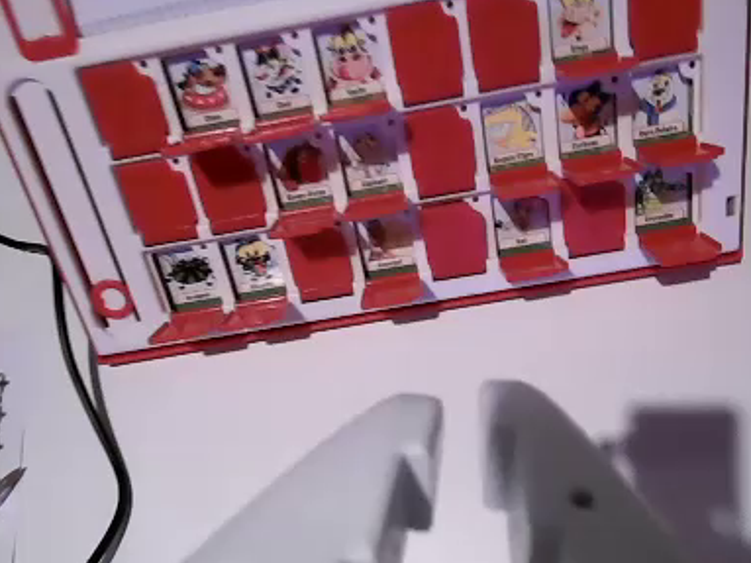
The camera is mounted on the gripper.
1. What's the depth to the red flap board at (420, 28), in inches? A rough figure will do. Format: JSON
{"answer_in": 11}
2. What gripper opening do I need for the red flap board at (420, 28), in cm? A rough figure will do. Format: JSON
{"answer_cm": 3}
